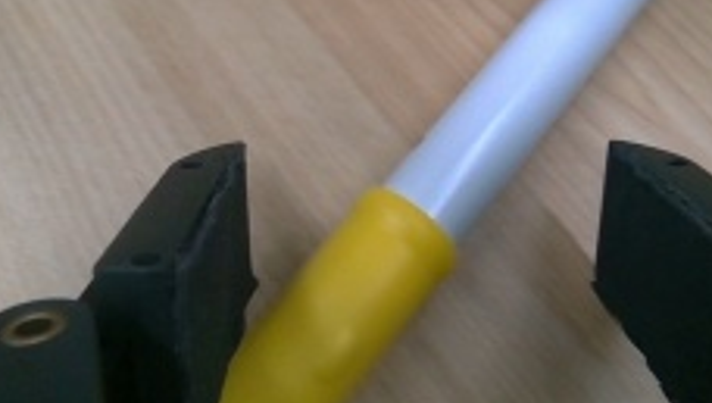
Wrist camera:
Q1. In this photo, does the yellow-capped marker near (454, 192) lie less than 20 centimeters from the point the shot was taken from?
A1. Yep

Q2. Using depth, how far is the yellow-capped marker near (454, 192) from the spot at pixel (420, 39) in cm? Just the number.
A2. 3.8

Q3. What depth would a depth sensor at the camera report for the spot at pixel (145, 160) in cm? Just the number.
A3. 11.5

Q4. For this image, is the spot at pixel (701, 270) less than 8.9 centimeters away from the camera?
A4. Yep

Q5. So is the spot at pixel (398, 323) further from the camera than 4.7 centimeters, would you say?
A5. Yep

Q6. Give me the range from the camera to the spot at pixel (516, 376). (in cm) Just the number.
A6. 10.3

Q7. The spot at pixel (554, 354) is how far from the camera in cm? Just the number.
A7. 10.5

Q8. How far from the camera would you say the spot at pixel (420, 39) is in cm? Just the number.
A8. 12.3

